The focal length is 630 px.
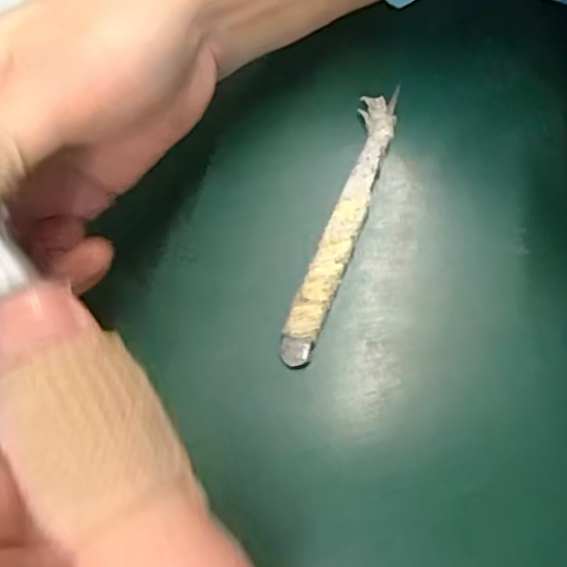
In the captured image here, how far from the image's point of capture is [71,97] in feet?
0.50

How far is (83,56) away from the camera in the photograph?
0.509ft

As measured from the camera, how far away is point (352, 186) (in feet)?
0.80

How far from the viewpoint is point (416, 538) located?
0.32 metres

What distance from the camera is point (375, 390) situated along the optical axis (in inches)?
14.14

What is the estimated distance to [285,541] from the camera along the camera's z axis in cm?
33.2

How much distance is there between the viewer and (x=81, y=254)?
0.20m

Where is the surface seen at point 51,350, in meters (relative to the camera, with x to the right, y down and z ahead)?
(-0.036, 0.010, 0.101)

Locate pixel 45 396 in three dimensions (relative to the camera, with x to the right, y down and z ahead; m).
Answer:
(-0.035, 0.016, 0.098)

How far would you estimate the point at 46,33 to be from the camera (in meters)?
0.16

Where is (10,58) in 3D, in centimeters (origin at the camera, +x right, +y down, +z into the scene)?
(-6.9, -5.7, 15.8)

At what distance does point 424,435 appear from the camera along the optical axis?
0.34 metres
